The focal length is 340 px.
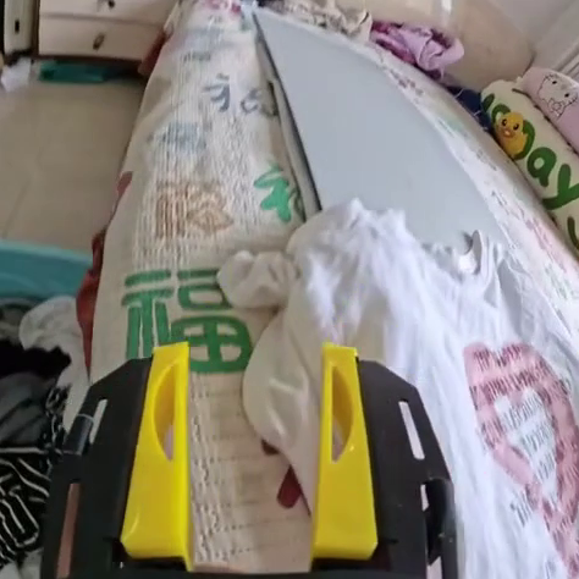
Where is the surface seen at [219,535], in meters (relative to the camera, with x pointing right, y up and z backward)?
(-0.043, -0.160, -0.184)

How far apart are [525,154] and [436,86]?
0.57 metres

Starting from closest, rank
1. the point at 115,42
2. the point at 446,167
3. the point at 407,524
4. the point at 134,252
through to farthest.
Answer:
1. the point at 407,524
2. the point at 134,252
3. the point at 446,167
4. the point at 115,42

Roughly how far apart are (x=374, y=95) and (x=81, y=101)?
3.762 ft

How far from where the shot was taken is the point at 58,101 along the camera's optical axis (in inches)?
43.45

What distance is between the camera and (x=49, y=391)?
1.540 ft

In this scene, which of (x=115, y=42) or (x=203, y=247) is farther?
(x=115, y=42)

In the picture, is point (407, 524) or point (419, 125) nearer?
point (407, 524)

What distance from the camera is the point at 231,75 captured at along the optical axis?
582mm

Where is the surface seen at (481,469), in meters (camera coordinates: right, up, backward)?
(0.204, -0.176, -0.294)

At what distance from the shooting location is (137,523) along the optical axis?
55 mm

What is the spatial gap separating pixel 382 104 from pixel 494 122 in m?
1.18

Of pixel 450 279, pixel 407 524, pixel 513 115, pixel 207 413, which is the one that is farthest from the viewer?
pixel 513 115

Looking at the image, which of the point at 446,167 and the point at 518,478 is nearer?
the point at 518,478

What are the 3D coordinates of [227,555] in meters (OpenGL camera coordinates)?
(-0.037, -0.172, -0.178)

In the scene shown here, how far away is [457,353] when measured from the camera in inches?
14.53

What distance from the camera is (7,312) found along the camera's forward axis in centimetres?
49.0

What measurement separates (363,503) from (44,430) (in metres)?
0.53

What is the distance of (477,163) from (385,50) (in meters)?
0.95

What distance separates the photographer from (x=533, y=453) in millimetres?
349

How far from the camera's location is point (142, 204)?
34.1 centimetres

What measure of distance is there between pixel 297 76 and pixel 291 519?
0.75 metres

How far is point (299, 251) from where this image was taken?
320mm
